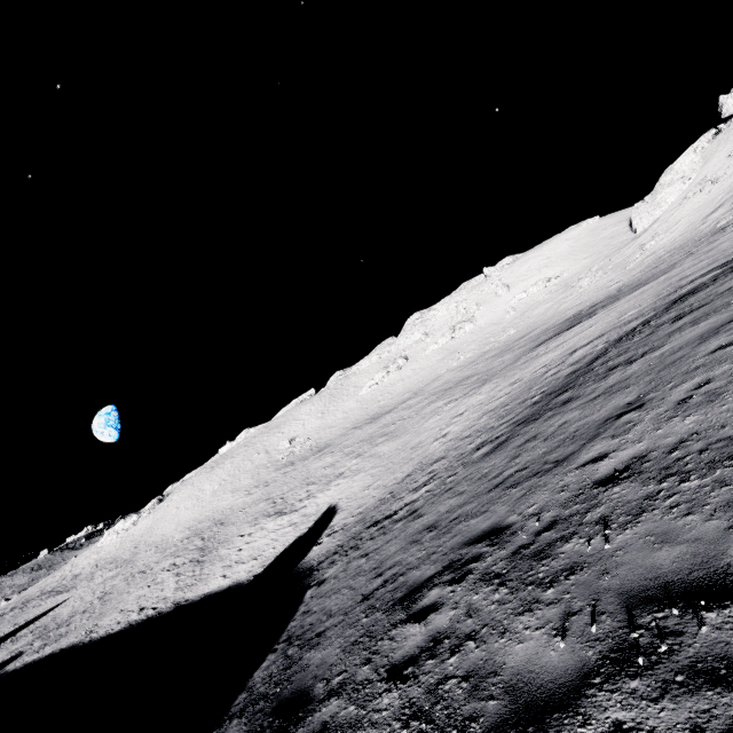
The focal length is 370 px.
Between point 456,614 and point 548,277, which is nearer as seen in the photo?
point 456,614

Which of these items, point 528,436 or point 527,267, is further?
point 527,267

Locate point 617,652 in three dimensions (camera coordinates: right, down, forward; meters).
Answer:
(1.97, 2.24, 2.88)

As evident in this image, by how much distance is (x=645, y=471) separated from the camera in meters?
5.29

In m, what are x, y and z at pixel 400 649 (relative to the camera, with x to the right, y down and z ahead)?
(0.47, 3.92, 5.07)

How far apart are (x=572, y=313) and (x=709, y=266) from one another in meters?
26.7

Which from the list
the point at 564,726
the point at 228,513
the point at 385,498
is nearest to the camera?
the point at 564,726

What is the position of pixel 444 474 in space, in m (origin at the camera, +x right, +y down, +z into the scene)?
(3.59, 4.95, 16.75)

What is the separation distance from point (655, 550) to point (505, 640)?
1.78 metres

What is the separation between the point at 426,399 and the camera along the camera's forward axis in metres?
48.2

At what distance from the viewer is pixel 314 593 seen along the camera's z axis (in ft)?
45.1

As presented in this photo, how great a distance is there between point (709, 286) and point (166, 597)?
42276 mm

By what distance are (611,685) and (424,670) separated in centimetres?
232

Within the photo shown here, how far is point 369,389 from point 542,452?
6567 centimetres

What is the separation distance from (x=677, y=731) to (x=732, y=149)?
7034 centimetres

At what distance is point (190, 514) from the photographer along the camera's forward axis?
61.1 m

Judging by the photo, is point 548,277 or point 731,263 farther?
point 548,277

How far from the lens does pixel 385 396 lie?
6875cm

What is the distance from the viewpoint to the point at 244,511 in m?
45.9

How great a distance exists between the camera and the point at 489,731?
9.72 feet

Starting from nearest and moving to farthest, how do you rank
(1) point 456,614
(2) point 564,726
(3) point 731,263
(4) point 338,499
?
1. (2) point 564,726
2. (1) point 456,614
3. (3) point 731,263
4. (4) point 338,499

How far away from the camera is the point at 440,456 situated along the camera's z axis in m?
22.3

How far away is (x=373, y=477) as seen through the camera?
31.5 meters
